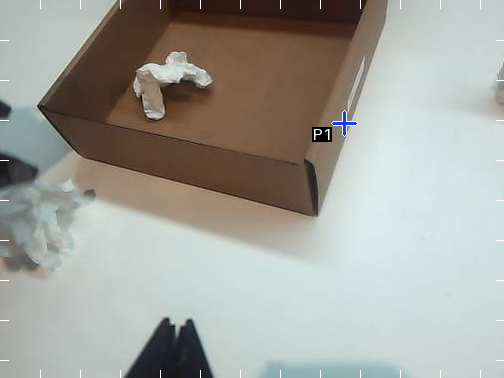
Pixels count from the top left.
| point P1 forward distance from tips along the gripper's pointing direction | 0.209 metres |
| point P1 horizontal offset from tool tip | 0.086 metres right |
